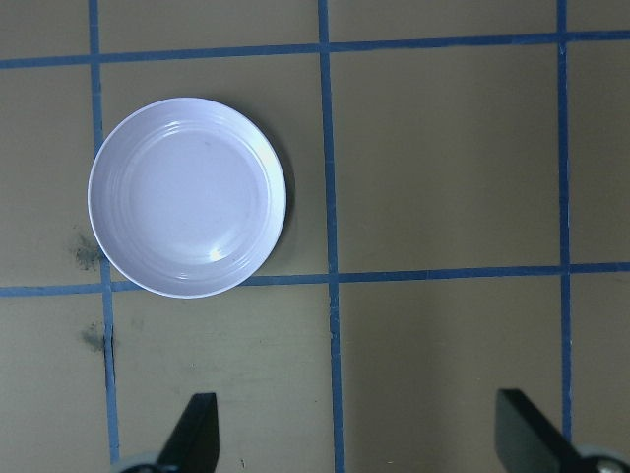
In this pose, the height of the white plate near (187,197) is 0.8 inches.
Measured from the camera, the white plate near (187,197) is 18.7 inches away.
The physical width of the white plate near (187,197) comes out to 7.8 inches.
